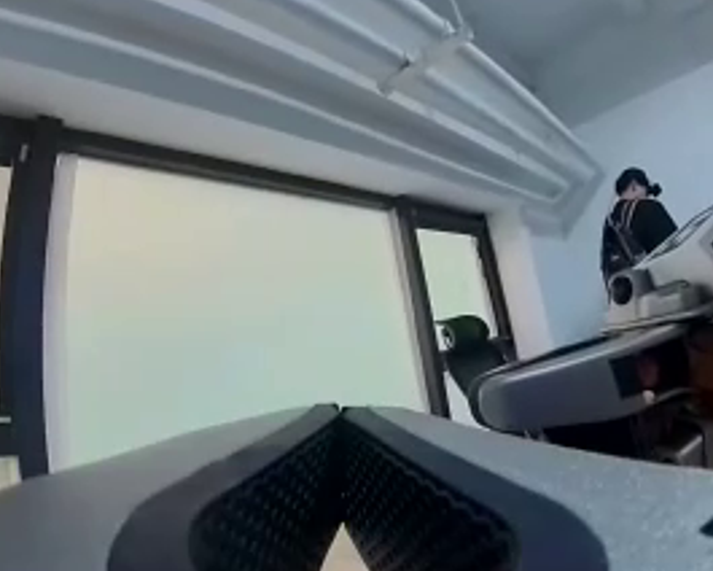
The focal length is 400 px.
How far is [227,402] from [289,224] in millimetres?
750

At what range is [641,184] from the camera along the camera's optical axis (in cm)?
236.8

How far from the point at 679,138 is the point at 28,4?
3652 mm

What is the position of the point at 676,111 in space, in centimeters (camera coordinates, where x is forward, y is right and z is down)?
(235.7, 237.3, -117.9)

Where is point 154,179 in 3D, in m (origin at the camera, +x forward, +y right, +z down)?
(1.318, -0.720, -0.362)

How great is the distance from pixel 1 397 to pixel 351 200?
1561 millimetres

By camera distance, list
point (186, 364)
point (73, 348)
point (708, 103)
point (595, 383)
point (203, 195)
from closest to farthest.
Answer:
point (595, 383) < point (73, 348) < point (186, 364) < point (203, 195) < point (708, 103)

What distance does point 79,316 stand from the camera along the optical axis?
1.087 meters

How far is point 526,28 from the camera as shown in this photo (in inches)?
104.15

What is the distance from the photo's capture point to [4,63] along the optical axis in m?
0.727

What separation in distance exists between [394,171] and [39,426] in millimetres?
1601

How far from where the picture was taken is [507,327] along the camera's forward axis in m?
2.568

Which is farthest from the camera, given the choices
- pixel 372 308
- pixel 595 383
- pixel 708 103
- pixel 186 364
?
pixel 708 103

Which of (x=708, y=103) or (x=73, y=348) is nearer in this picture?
(x=73, y=348)

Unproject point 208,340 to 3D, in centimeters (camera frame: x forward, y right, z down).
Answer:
(135.3, -50.1, 19.7)

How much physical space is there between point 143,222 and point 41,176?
1.198 ft

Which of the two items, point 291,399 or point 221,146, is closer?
point 221,146

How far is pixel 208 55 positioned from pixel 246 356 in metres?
1.049

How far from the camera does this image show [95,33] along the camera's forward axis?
0.895 meters

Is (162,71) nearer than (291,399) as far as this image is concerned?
Yes

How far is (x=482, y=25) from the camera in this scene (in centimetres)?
258.8

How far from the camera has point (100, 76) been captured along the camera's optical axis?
90.3 centimetres

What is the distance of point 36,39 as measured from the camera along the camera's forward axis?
77.8 cm
